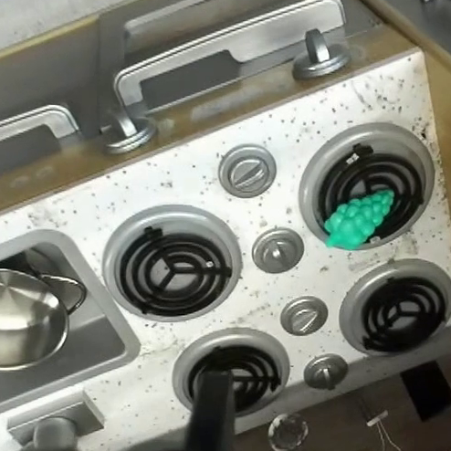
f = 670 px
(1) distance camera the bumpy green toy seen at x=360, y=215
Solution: 611 mm
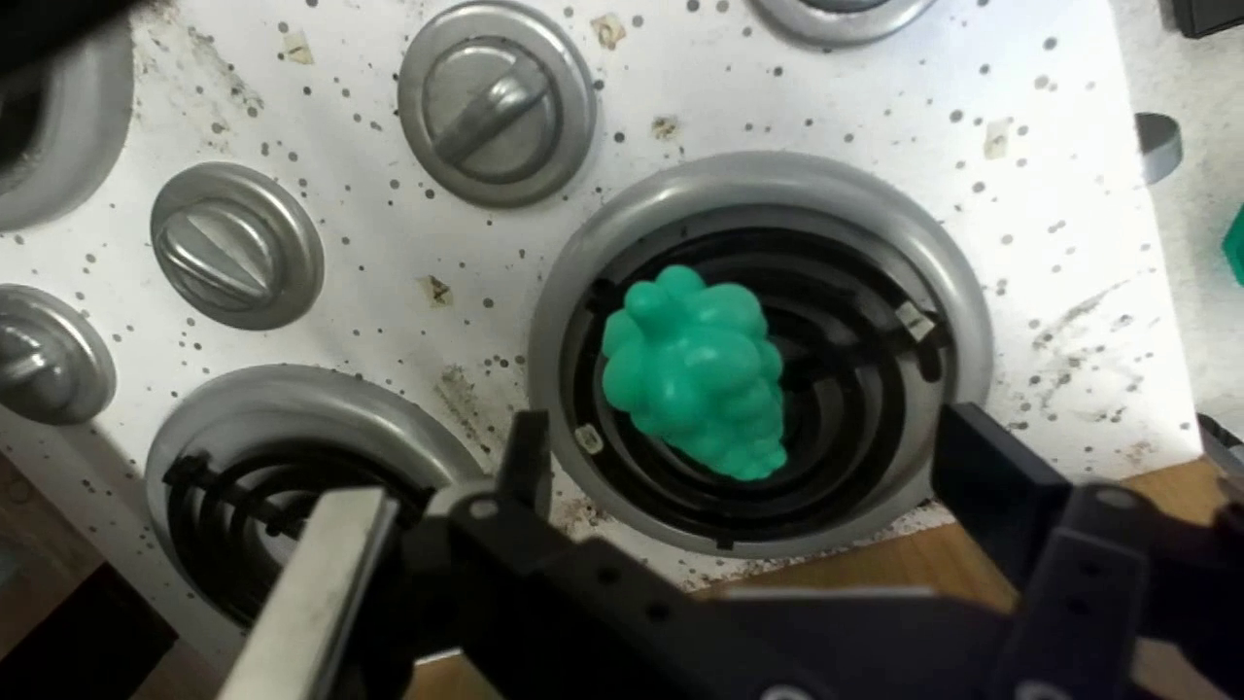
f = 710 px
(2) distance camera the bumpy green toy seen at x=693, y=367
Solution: 153 mm
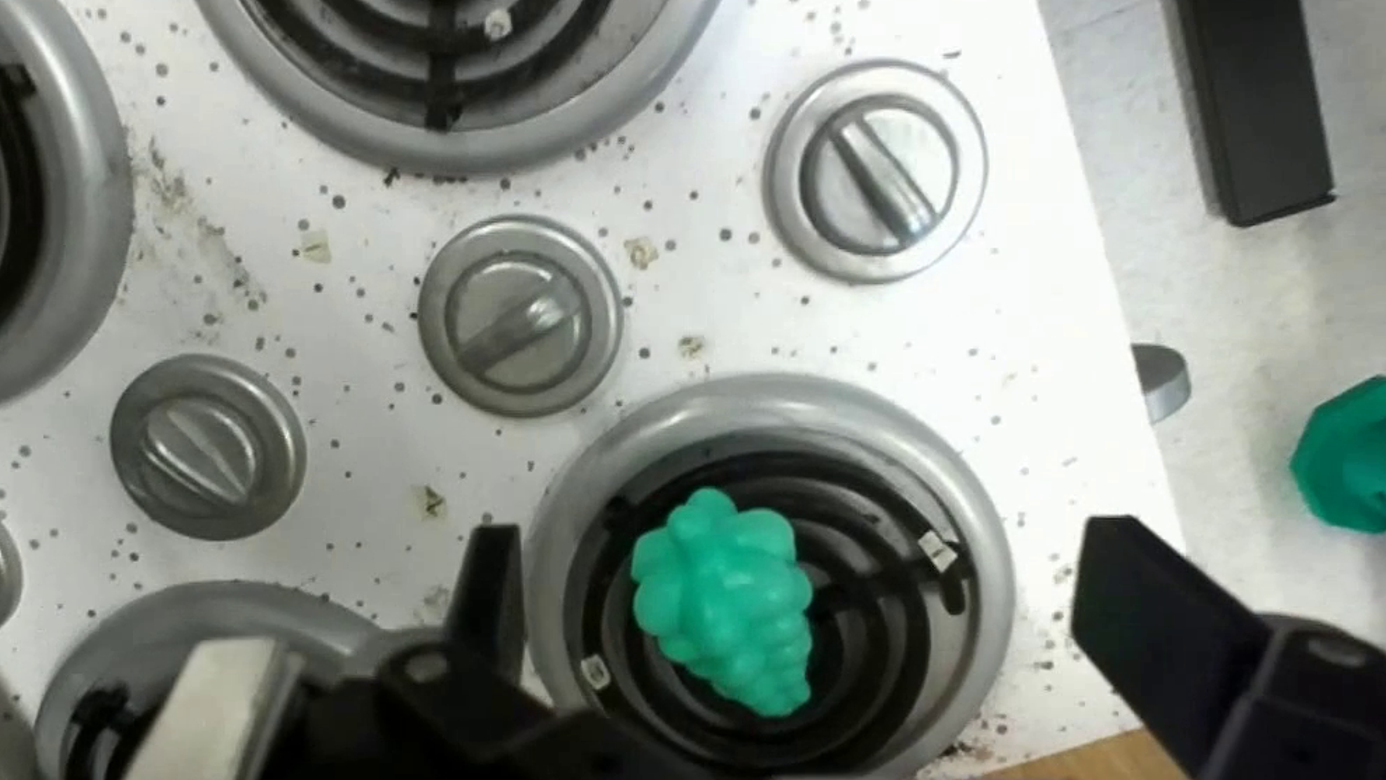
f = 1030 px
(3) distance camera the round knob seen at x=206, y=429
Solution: 274 mm
